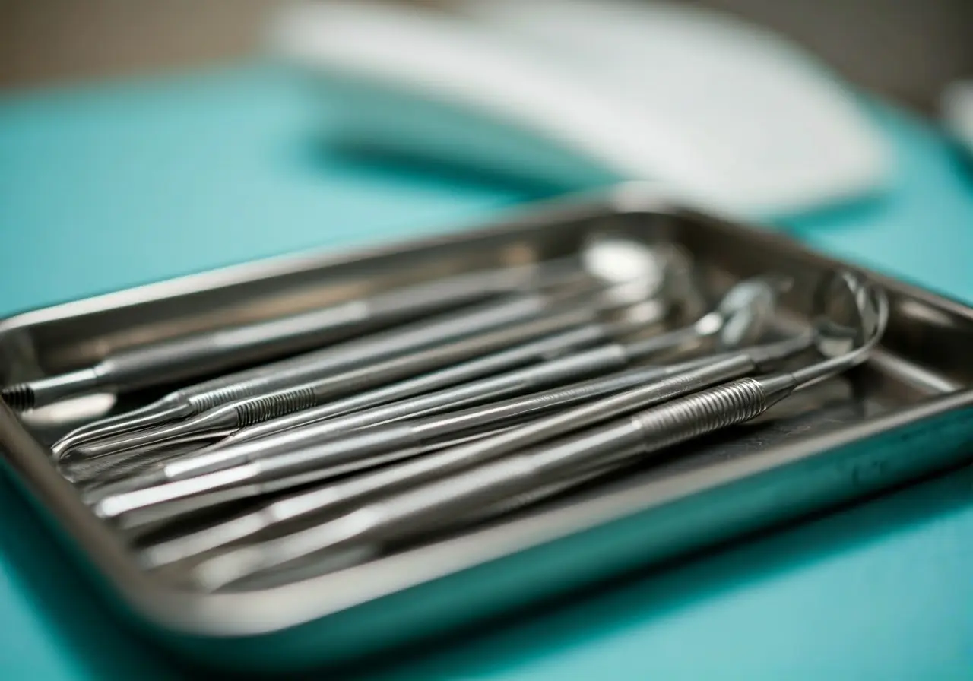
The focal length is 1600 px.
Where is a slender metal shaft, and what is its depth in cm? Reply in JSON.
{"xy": [545, 460], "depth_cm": 31.2}
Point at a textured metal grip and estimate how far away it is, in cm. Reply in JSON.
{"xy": [702, 413], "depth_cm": 33.0}
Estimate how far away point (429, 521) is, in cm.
30.0
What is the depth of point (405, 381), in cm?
36.1
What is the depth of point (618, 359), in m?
0.369
